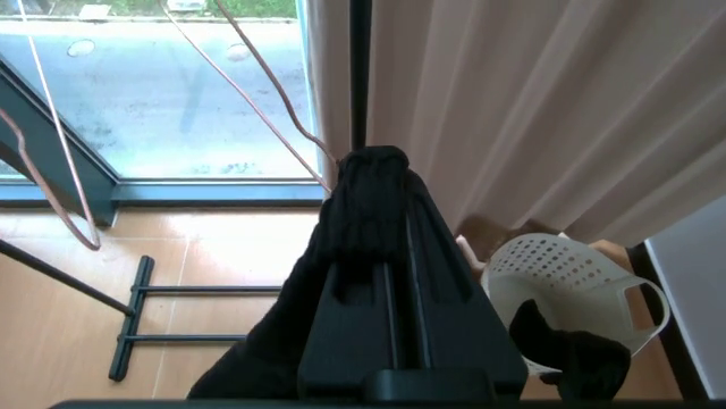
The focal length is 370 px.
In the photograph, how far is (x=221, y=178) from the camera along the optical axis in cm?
140.3

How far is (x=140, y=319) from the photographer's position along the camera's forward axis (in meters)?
1.166

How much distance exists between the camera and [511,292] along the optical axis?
1208mm

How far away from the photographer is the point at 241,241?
128.1cm

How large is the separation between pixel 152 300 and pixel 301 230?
535 mm

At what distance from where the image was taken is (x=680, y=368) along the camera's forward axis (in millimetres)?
1098

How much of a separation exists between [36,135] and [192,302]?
0.666 metres

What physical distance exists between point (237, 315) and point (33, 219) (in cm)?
87.7

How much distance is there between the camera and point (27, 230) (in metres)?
1.307

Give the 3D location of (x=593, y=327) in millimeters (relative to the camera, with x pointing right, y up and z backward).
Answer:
(679, -358, -1055)

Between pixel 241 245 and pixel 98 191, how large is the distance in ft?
1.811

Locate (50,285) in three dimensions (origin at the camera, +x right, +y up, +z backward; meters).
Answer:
(-1.039, -0.271, -1.208)

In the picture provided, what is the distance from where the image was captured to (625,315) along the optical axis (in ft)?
3.232

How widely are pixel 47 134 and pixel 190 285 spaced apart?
62.0cm

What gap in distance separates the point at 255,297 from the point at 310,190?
42.6 cm

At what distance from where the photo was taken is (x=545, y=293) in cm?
119.8

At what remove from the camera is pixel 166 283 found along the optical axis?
121.9cm

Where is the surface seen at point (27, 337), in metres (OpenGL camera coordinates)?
(-1.041, -0.416, -1.128)
